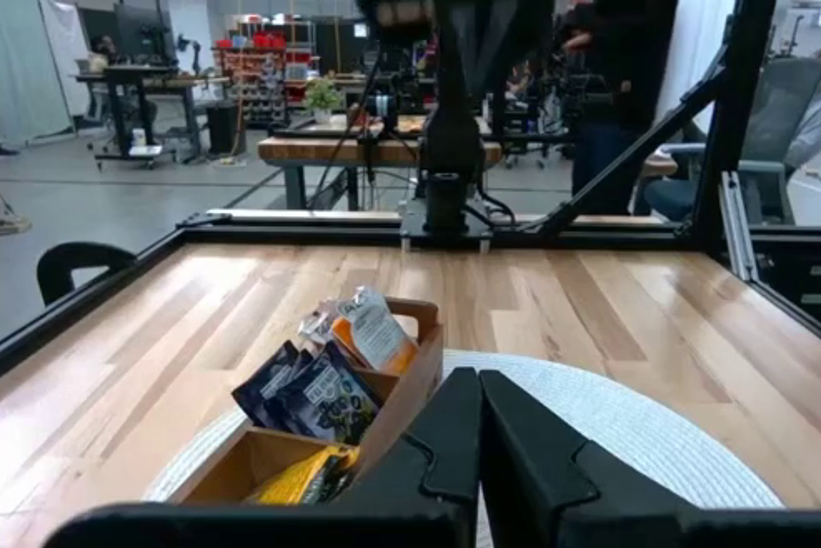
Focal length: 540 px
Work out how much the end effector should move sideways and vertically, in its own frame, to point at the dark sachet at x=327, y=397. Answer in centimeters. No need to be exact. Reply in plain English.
The alignment correction needed for the dark sachet at x=327, y=397 in the gripper's own frame is 8 centimetres left and 11 centimetres down.
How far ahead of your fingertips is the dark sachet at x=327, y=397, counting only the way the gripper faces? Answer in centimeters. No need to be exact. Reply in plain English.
Counting only the direction the gripper points, the dark sachet at x=327, y=397 is ahead of the jaw tips by 19 centimetres.
